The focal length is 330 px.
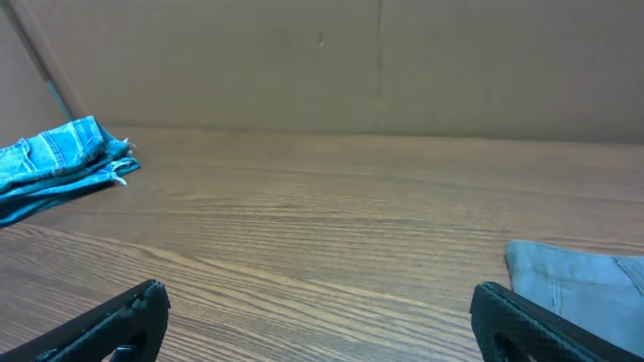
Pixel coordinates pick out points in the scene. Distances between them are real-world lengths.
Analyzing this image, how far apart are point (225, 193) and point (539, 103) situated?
1.686ft

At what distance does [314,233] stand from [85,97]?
0.820m

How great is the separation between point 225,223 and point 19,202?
0.336m

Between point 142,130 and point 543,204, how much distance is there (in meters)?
0.837

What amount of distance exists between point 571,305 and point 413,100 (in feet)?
1.300

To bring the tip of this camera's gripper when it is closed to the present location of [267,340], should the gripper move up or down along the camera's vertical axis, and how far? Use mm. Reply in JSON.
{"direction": "down", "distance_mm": 103}

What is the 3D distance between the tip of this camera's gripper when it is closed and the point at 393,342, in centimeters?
20.5

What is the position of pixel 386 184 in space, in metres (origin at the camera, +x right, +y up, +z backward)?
(0.098, -0.007, -0.472)

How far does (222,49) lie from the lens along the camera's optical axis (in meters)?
0.634

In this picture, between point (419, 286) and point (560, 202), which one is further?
point (560, 202)

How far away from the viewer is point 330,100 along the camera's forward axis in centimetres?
62.0

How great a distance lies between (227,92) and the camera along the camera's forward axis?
2.256ft

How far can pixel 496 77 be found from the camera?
1.682 feet

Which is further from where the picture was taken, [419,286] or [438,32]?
[438,32]

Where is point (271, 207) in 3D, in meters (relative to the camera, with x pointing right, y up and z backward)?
(-0.066, -0.039, -0.453)

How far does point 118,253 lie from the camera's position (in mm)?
399

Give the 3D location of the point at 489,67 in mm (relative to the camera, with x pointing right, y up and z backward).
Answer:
(267, 175, -508)

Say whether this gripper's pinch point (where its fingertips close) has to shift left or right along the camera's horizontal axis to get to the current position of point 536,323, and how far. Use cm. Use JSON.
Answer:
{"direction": "right", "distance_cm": 4.6}

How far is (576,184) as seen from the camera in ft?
1.385

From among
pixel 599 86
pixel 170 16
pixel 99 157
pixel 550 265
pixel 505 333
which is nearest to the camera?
pixel 505 333

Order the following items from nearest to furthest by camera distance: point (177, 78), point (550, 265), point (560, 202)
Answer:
1. point (550, 265)
2. point (560, 202)
3. point (177, 78)

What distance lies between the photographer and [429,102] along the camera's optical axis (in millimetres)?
567

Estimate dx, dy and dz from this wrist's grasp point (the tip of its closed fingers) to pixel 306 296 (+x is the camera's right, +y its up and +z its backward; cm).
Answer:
(-1.2, -7.8, -22.1)

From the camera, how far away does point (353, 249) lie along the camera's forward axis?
1.195 ft

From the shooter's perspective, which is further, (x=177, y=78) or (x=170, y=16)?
(x=177, y=78)

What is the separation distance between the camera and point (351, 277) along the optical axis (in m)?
0.330

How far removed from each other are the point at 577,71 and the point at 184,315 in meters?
0.608
